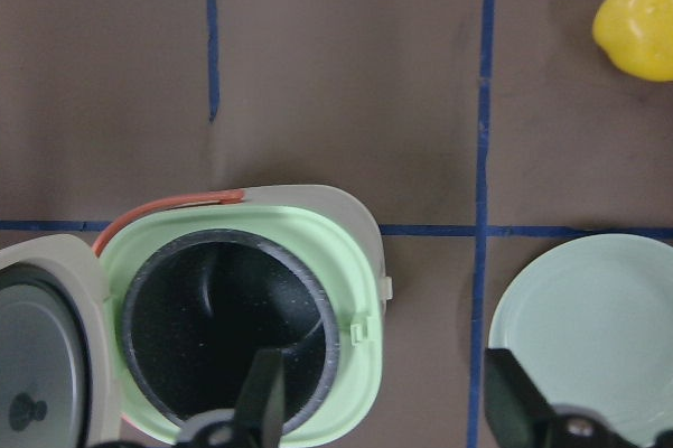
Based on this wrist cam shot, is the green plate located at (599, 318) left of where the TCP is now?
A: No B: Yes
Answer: A
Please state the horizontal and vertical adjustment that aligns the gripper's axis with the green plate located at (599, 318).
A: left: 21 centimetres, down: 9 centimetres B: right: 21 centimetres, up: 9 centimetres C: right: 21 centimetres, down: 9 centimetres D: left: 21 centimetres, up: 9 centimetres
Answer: C
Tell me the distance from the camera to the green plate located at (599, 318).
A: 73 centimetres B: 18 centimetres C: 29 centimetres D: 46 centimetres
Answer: D
